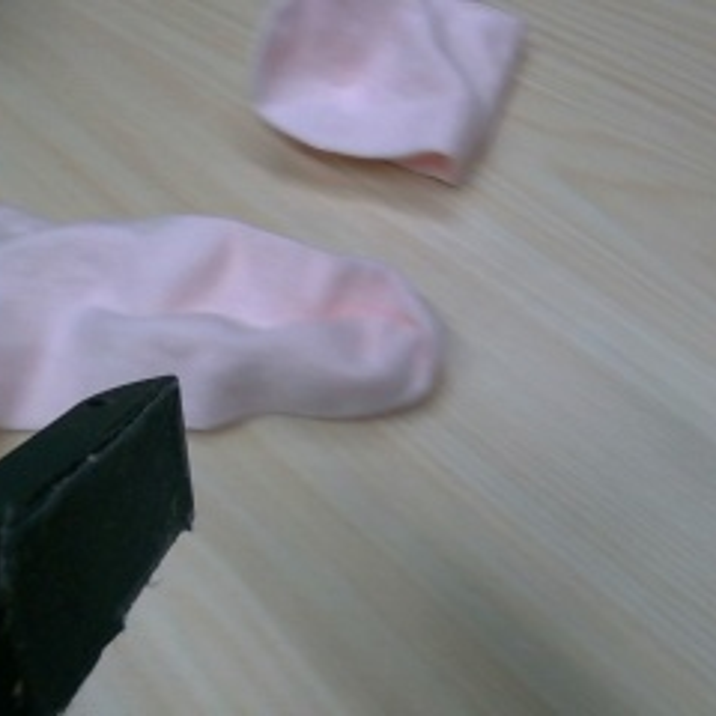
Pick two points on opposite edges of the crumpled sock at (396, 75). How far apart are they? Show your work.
Real size ≈ 8.7 cm
Edge pixels: (262, 42), (505, 103)
Size in the image = √((505 - 262)² + (103 - 42)²) = 251 px
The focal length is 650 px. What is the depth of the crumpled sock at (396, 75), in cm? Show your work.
Distance from the camera = focal length · real size / size in the image = 650 · 8.7 / 251 = 22.5 cm
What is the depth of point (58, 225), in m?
0.22
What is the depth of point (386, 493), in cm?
17.5
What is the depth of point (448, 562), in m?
0.17
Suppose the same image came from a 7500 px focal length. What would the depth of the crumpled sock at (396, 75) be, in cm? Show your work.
Distance from the camera = focal length · real size / size in the image = 7500 · 8.7 / 251 = 260.0 cm
